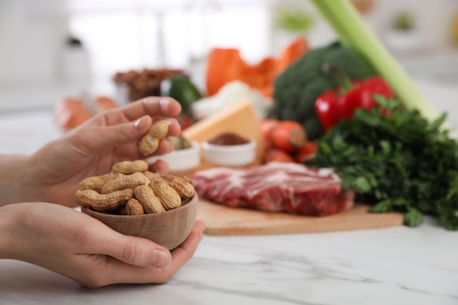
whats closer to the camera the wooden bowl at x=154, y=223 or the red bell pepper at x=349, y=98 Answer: the wooden bowl
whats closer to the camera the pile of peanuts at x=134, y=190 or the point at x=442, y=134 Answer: the pile of peanuts at x=134, y=190
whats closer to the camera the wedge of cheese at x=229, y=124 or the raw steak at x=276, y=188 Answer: the raw steak
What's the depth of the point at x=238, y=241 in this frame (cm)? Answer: 68.3cm
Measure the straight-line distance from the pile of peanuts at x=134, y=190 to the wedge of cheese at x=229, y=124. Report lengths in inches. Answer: 15.5in
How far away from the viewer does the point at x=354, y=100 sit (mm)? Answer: 908mm
